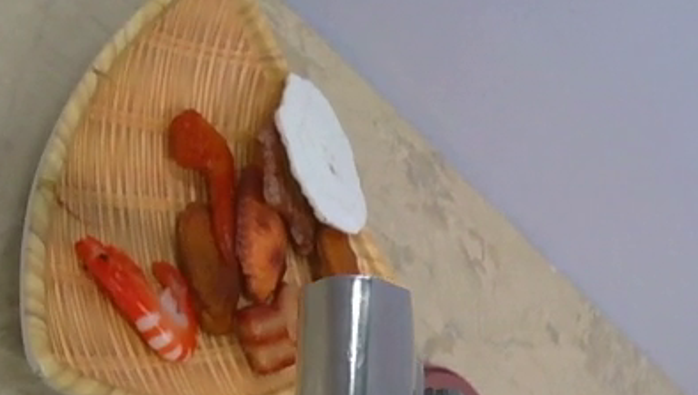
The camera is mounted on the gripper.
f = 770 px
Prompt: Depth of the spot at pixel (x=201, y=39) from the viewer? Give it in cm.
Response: Roughly 40.7 cm from the viewpoint.

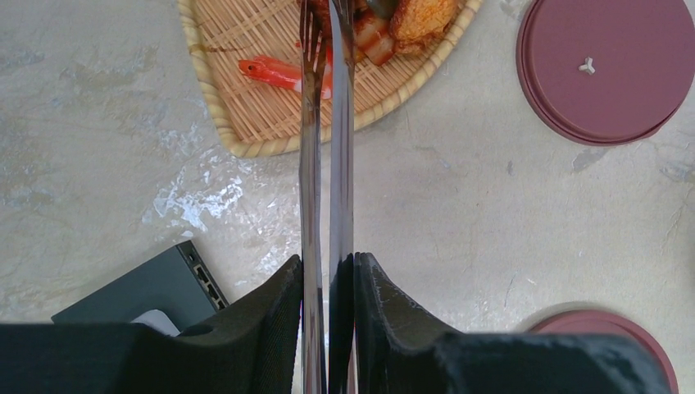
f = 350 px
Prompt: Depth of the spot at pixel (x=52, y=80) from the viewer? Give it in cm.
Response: Roughly 26.3 cm from the viewpoint.

